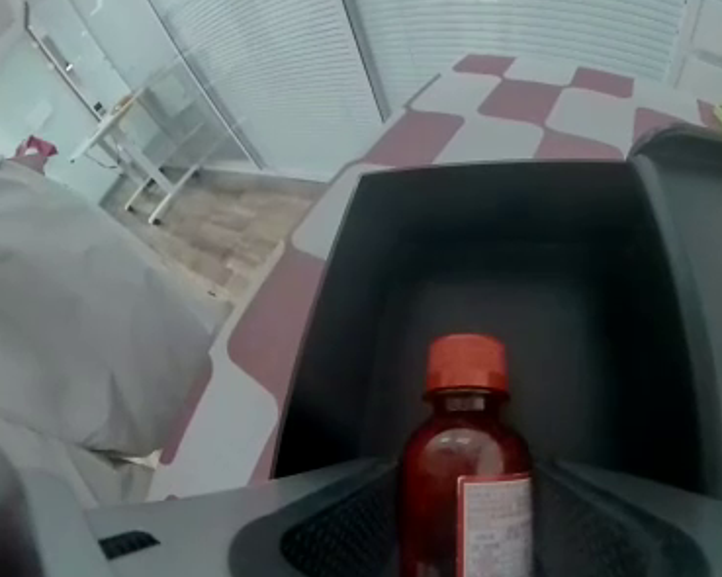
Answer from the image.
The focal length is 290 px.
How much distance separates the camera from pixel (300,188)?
I'd say 138 centimeters.
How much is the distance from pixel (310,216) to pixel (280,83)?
My estimate is 106 centimeters.
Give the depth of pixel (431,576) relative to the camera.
Roughly 7 centimeters from the viewpoint.
